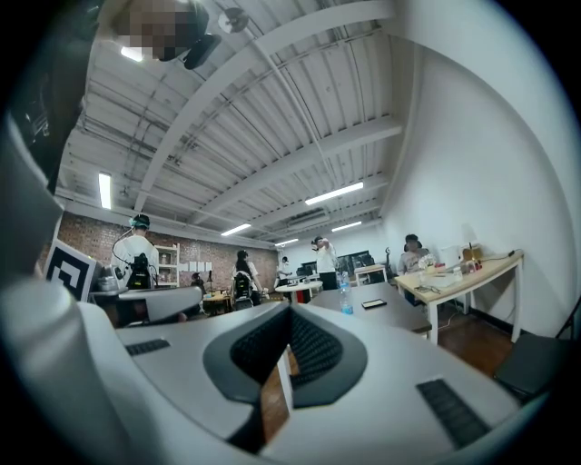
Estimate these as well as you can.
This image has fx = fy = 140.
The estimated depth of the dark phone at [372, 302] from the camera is 83 cm.
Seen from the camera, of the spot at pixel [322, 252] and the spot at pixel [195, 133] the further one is the spot at pixel [322, 252].
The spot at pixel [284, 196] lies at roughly 364 cm from the camera.
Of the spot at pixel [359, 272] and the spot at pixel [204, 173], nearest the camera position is the spot at pixel [204, 173].
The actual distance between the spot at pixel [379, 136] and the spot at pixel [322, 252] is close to 230 cm.
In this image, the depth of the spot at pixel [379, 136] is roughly 165 cm.
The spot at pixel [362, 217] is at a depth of 510 cm.
